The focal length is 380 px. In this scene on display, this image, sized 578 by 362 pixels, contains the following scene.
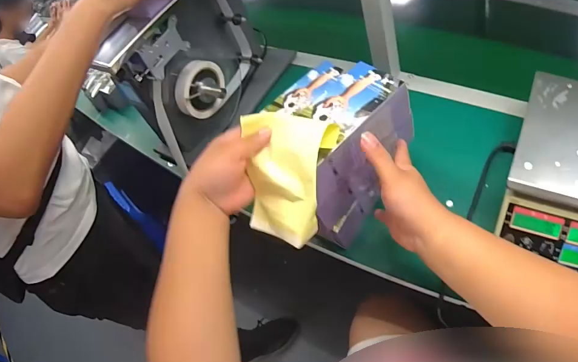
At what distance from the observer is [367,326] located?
0.69 m

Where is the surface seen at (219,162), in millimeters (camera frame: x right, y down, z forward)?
(-79, -19, 417)

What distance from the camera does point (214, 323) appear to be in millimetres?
365

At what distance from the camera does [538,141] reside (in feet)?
1.34

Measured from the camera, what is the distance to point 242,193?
1.459 ft

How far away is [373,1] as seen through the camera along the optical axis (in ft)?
1.73

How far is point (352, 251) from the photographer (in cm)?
53.0

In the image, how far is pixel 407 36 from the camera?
4.213 feet

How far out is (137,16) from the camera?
1.683 feet

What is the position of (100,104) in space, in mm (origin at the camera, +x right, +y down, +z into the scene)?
(-550, -186, 950)

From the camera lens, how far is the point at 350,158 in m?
0.43
